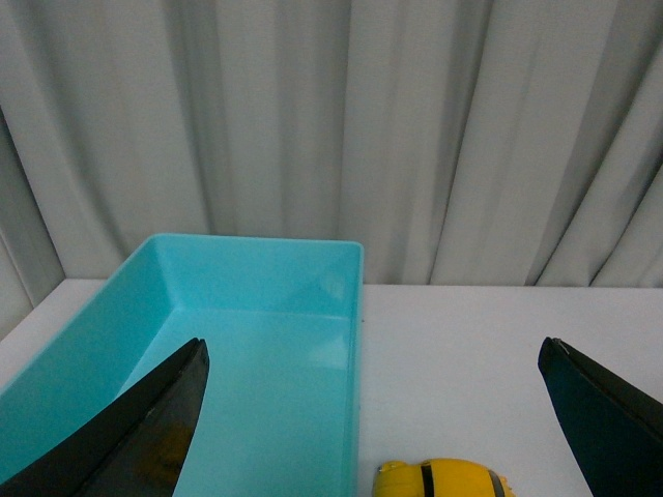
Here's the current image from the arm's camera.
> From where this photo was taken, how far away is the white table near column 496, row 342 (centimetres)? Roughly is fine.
Roughly 48 centimetres
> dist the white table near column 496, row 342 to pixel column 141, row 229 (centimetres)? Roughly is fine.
Roughly 46 centimetres
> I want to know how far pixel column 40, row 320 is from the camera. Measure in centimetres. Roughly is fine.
Roughly 50 centimetres
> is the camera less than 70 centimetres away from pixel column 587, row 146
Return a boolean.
True
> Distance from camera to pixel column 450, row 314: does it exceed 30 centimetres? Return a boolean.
True
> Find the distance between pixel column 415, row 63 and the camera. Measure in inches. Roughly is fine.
Roughly 16 inches
